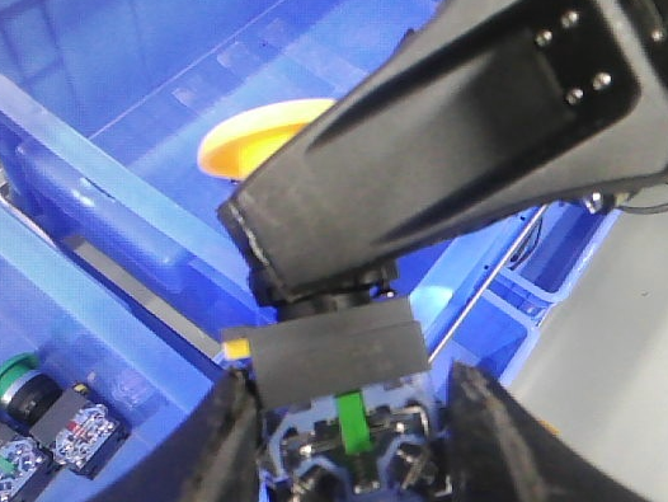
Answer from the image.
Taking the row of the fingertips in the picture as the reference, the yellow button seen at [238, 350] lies above it.
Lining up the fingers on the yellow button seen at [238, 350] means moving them 2.0 cm left and 1.8 cm up.
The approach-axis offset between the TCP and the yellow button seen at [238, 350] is 0.6 cm.
